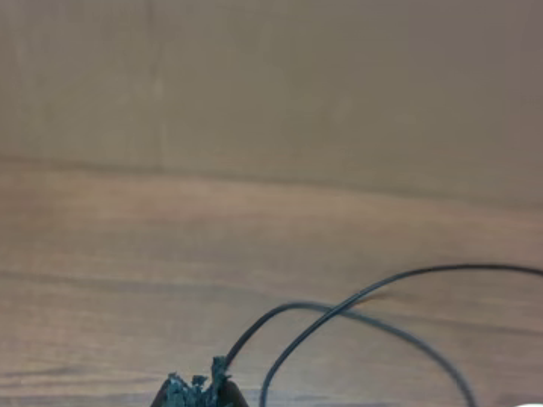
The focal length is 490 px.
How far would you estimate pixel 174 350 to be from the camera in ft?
1.385

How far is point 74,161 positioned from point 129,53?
6.55 inches

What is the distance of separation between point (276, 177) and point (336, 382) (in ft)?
0.819

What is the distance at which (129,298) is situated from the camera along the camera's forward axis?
0.454 metres

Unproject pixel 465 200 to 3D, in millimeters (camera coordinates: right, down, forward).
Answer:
(217, -3, 590)

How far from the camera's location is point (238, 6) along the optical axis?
0.446 metres

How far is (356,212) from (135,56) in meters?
0.287

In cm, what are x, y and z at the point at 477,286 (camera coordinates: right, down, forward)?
(19.9, 8.2, 50.5)

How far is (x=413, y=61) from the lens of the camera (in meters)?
0.480

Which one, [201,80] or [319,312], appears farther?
[201,80]

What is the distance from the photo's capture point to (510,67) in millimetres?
482

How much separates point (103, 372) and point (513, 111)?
0.459 m

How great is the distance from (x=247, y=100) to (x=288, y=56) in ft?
0.205

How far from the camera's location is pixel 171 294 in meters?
0.463

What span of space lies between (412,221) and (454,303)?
0.105 meters

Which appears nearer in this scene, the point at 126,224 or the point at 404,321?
the point at 404,321

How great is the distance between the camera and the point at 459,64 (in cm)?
48.2

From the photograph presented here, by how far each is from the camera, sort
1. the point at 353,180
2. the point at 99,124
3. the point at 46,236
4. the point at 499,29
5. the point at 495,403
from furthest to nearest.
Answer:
the point at 353,180
the point at 99,124
the point at 46,236
the point at 499,29
the point at 495,403

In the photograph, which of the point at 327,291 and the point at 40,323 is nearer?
the point at 40,323

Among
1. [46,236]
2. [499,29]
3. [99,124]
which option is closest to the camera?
[499,29]

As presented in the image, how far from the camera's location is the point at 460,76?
19.26 inches

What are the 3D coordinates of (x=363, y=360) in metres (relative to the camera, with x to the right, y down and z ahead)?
(0.079, 0.138, 0.435)

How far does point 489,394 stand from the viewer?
0.426 m
